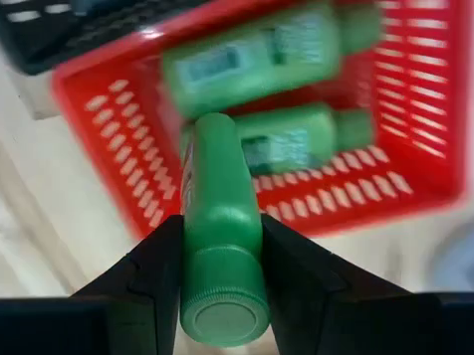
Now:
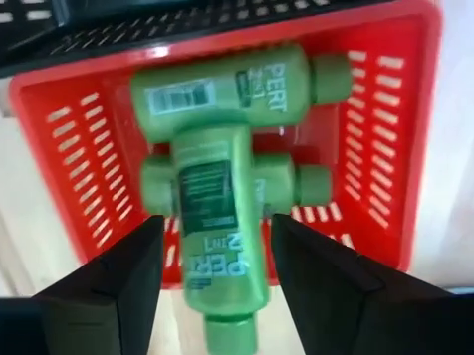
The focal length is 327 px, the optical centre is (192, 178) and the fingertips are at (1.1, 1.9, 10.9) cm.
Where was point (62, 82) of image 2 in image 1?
[93, 69]
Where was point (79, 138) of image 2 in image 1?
[116, 124]
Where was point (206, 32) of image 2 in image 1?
out of view
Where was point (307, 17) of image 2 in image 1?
out of view
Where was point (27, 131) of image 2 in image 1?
[72, 121]
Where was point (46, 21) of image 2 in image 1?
[68, 13]
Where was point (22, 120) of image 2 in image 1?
[66, 111]
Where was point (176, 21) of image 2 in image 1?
out of view
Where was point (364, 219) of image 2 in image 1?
[413, 155]
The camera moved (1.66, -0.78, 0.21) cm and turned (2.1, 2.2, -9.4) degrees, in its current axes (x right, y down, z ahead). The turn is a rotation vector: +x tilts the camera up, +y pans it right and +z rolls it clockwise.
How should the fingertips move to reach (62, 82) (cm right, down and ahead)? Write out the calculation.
Same point in image 1: (93, 69)
Lens distortion: small
Corrected for the turn = (93, 69) rotated by (-2.1, -2.2, 9.4) degrees = (99, 65)
Parallax in x = 99 - 62 = 37 px
Pixels from centre = 99 - 192 = -93 px
Depth = (focal length * move right - pixels from centre * move ahead) / parallax = (327 * 1.66 - (-93) * 0.21) / 37 = (542.82 - (-19.53)) / 37 = 562.35 / 37 = 15.2 cm
Right of the camera = (x - centre x) * depth / focal length = (62 - 192) * 15.2 / 327 = -6.0 cm
Down from the camera = (y - centre y) * depth / focal length = (82 - 178) * 15.2 / 327 = -4.5 cm
From the fingertips = (right, down, depth) - fingertips = (-6.0, -4.5, 15.2) - (1.1, 1.9, 10.9) = (-7.1, -6.4, 4.3) cm
Between the fingers? no
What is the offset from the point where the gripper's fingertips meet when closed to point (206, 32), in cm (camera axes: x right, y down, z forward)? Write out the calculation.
Same point in image 1: out of view, so can't triangulate
Estimated depth ~ 11.0 cm
Right of the camera = (x - centre x) * depth / focal length = (206 - 192) * 11.0 / 327 = 0.5 cm
Down from the camera = (y - centre y) * depth / focal length = (32 - 178) * 11.0 / 327 = -4.9 cm
From the fingertips = (right, down, depth) - fingertips = (0.5, -4.9, 11.0) - (1.1, 1.9, 10.9) = (-0.6, -6.8, 0.1) cm
Between the fingers? no
